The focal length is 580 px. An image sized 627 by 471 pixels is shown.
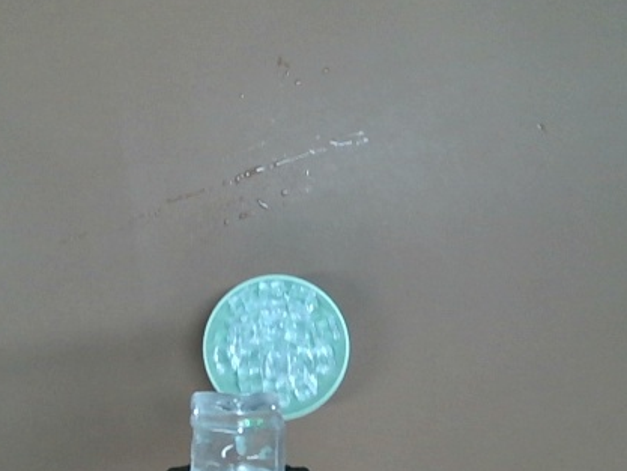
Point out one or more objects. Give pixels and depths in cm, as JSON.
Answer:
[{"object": "bowl", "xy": [277, 346], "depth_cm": 53.7}, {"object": "cube", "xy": [238, 444], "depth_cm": 16.7}]

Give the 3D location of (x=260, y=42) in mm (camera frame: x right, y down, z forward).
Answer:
(-51, -182, 569)

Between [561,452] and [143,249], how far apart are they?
478 mm

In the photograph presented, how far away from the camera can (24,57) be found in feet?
1.798

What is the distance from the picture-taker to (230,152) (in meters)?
0.568

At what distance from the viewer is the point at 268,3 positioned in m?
0.569

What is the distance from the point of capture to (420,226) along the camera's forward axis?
0.587 m

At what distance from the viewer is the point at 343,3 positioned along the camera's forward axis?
22.67 inches

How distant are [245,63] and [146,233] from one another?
0.620 feet

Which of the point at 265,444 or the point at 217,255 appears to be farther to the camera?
the point at 217,255

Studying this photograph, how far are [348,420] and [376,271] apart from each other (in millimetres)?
154

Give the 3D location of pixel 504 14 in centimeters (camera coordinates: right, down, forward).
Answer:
(18.2, -21.1, 59.0)

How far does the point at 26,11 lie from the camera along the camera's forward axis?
0.548 m

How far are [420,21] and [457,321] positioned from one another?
0.294m

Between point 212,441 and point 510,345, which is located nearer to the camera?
point 212,441

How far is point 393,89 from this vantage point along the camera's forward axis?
1.908 ft

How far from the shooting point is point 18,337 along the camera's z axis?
0.551m

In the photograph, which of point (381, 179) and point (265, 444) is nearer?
point (265, 444)
